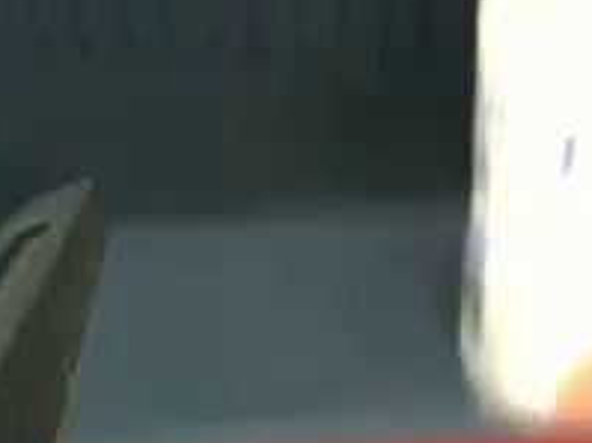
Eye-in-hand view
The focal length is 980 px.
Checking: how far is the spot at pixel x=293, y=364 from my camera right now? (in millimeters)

357 mm

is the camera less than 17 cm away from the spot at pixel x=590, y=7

No

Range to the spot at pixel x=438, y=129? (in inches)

19 in

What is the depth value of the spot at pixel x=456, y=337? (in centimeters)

36 cm

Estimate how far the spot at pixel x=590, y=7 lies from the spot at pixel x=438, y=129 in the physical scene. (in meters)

0.24 m

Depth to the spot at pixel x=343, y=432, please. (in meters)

0.33 m

